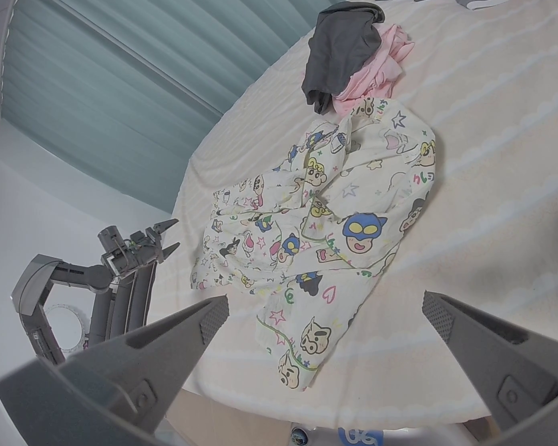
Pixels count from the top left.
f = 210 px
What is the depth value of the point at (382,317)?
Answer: 0.196 m.
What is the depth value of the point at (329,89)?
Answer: 0.308 m.
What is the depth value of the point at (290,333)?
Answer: 0.276 m.
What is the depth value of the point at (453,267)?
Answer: 0.154 m.
